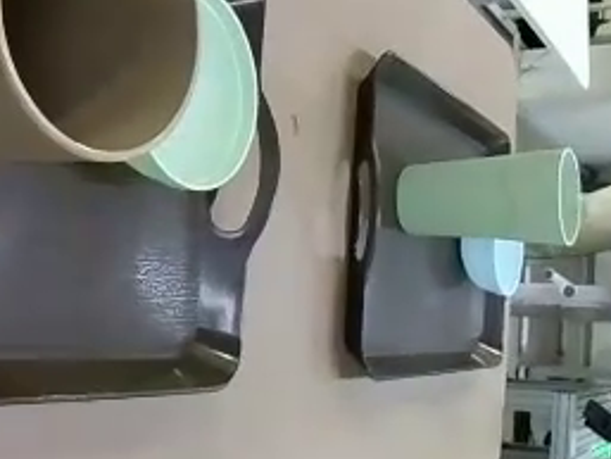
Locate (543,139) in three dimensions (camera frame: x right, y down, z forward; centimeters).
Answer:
(118.2, -45.7, 417.8)

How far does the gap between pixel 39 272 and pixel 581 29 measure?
144.1 centimetres

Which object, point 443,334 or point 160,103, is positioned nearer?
point 160,103

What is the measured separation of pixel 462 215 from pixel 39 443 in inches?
17.99

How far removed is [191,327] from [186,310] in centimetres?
1.2

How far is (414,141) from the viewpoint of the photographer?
0.842 meters

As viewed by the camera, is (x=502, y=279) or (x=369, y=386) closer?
(x=369, y=386)

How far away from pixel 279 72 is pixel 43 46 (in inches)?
13.14

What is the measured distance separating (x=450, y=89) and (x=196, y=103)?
53.6 cm

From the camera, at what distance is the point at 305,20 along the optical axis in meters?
0.670

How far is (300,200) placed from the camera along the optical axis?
665mm

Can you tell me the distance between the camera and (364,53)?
30.01 inches

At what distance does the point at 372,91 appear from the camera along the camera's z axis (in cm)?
72.3

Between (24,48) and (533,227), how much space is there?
515mm

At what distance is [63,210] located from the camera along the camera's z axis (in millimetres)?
444

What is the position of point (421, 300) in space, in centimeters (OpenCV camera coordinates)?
(11.7, 7.1, 85.9)

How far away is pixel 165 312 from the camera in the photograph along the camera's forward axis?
0.517 meters

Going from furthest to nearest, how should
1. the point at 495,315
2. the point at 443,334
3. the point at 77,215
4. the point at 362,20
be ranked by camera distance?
1. the point at 495,315
2. the point at 443,334
3. the point at 362,20
4. the point at 77,215

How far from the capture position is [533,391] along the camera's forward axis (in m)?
2.361

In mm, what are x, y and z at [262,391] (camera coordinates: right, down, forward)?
(-31, 117, 620)

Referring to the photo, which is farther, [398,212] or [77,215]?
[398,212]

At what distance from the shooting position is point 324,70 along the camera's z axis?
2.279ft

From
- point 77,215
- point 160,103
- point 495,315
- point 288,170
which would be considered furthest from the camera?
point 495,315
